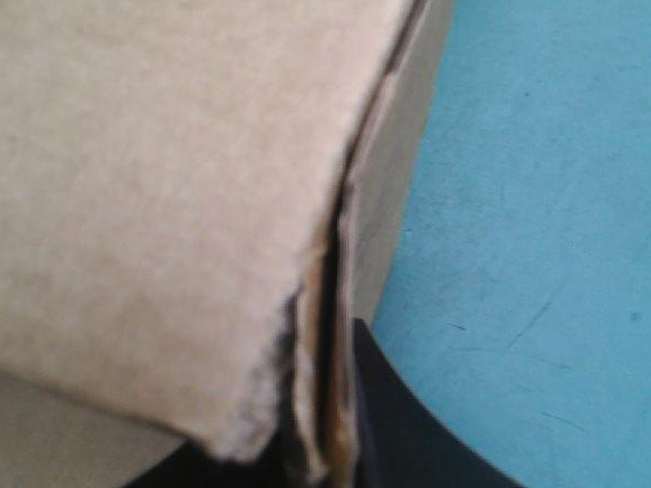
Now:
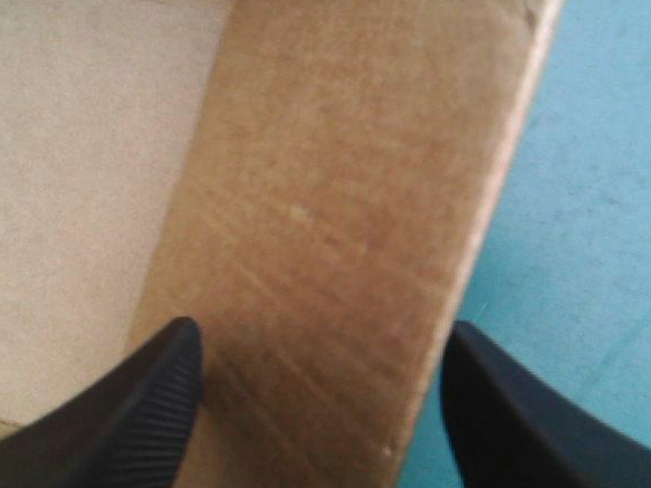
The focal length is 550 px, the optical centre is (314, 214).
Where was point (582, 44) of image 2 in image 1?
[649, 29]
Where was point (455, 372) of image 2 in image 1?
on the gripper
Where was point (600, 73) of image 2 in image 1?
out of view
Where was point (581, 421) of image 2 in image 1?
on the gripper
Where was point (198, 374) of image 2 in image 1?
on the gripper
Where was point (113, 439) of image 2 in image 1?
on the gripper
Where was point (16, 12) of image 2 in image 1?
out of view
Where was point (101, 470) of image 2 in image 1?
on the gripper
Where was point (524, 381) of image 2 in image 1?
on the gripper
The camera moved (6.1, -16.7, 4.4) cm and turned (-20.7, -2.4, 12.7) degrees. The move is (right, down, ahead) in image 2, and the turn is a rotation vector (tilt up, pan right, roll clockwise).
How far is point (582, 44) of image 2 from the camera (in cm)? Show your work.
Same point in image 1: (649, 29)
Lens distortion: small
Corrected for the turn = (649, 29) rotated by (20.7, 2.4, -12.7) degrees = (686, -349)
Parallax in y = -349 - 44 = -393 px
Pixels from centre = -349 - 214 = -563 px
Depth = (focal length * move down - pixels from centre * move ahead) / parallax = (550 * (-16.7) - (-563) * 4.4) / (-393) = (-9185 - (-2477.2)) / (-393) = -6707.8 / (-393) = 17.1 cm
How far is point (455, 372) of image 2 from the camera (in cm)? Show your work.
Same point in image 1: it moves with the camera, so can't triangulate
Estimated depth: about 11.1 cm
